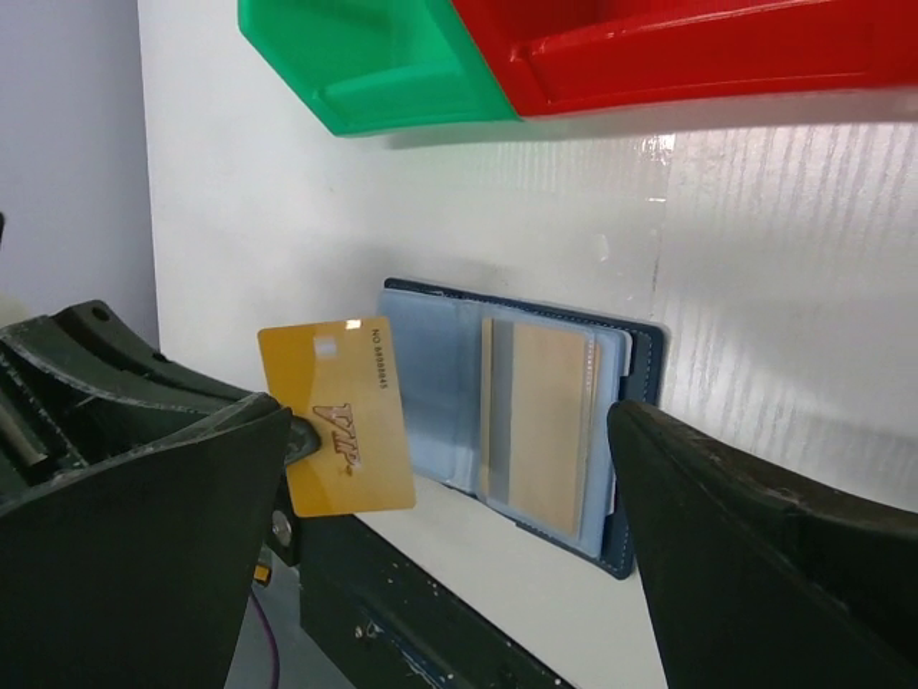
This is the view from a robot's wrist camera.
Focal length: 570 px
How close are the fingertips to the thin tan credit card located at column 330, row 372, distance-wise? I need it in cm.
Answer: 9.3 centimetres.
